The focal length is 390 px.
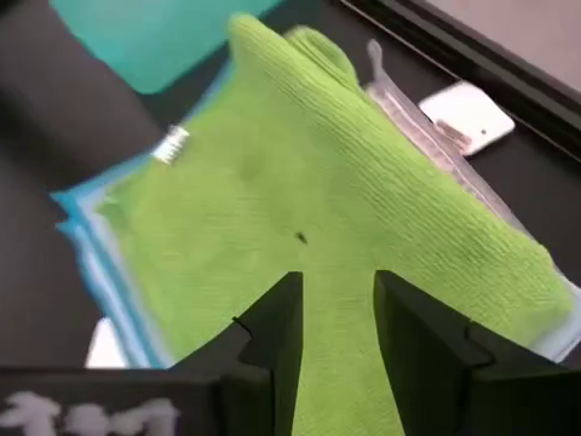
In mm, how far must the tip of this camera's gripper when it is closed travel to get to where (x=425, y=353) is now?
40

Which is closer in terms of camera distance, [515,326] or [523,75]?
[515,326]

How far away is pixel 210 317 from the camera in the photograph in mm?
210

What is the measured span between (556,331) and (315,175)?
0.371 ft

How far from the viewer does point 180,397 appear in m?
0.035

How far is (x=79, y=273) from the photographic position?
26.2 cm

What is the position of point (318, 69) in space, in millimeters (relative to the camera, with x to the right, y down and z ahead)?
(13, -69, 183)

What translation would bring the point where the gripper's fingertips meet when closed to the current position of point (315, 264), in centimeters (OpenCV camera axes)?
(-0.1, 0.3, 7.6)

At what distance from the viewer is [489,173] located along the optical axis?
0.225m

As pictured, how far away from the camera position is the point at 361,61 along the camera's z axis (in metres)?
0.281

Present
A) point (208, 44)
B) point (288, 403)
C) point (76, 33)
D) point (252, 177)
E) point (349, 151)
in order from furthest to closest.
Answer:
point (208, 44), point (76, 33), point (252, 177), point (349, 151), point (288, 403)

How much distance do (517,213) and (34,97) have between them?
0.389m

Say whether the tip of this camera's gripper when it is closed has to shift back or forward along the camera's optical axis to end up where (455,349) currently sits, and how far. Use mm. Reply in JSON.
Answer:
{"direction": "back", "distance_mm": 47}

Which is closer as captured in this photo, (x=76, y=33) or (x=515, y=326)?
(x=515, y=326)

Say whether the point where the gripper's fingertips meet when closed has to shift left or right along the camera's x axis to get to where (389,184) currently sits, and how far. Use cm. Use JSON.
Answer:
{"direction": "right", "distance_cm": 2.6}

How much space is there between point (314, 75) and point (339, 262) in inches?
3.35

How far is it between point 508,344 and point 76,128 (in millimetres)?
341

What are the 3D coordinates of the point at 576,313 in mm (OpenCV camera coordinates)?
(106, 35, 141)

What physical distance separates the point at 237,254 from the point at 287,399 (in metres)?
0.139

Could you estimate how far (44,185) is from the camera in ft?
0.986

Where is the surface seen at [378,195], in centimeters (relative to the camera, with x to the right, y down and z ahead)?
(3.6, -0.9, 15.9)

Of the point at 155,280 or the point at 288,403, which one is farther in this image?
the point at 155,280

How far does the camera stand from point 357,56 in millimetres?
283

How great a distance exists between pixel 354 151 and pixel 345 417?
116mm

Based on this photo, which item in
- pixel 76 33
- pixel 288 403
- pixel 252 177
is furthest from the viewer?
pixel 76 33

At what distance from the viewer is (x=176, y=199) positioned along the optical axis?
0.752 ft

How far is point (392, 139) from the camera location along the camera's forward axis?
0.518ft
